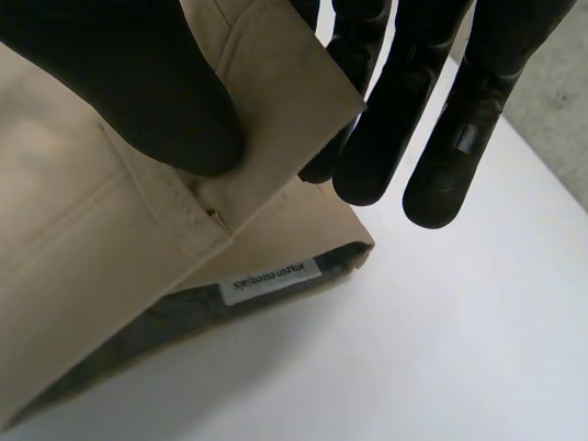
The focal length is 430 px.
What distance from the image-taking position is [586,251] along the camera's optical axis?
1.786 ft

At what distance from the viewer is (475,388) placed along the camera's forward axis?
29.7 cm

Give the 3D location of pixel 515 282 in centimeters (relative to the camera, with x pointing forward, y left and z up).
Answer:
(40.1, -20.7, -5.8)

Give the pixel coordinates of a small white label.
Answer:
[269, 275]

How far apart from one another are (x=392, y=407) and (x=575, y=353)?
9.39 inches

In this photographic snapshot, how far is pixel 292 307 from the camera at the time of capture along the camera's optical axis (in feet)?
0.85

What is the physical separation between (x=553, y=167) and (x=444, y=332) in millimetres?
470

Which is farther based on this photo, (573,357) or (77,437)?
(573,357)

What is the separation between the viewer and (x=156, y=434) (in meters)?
0.19

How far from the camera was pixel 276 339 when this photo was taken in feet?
0.80

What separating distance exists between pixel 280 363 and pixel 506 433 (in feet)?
0.57

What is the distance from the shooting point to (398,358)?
0.910ft

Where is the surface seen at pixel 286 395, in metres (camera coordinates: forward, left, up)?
(0.228, 0.004, -0.092)

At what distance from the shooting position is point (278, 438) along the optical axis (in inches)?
8.44

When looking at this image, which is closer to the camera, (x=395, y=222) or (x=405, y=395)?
(x=405, y=395)

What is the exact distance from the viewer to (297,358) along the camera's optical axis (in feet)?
0.80

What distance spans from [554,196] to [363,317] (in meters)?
0.46

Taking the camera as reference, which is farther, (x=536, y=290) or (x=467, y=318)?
(x=536, y=290)
